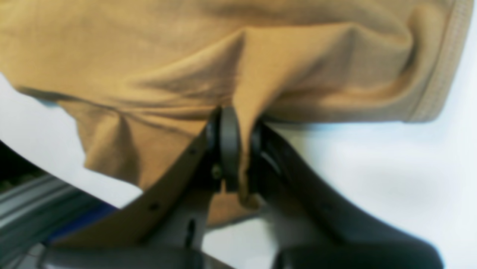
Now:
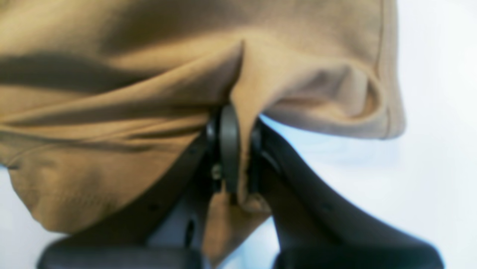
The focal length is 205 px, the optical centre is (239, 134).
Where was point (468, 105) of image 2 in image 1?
out of view
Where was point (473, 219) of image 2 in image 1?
out of view
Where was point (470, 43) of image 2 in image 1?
out of view
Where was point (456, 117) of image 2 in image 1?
out of view
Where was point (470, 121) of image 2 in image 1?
out of view
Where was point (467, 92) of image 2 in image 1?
out of view
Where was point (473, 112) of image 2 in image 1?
out of view
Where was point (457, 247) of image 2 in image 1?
out of view
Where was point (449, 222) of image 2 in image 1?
out of view
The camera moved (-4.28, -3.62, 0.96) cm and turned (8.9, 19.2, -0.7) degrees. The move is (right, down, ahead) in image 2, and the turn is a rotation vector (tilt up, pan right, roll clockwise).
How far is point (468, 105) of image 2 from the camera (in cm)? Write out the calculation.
In image 1: out of view, so can't triangulate
Estimated depth ~ 12.4 cm
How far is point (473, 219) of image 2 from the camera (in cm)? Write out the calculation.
In image 1: out of view, so can't triangulate
Estimated depth ~ 12.7 cm
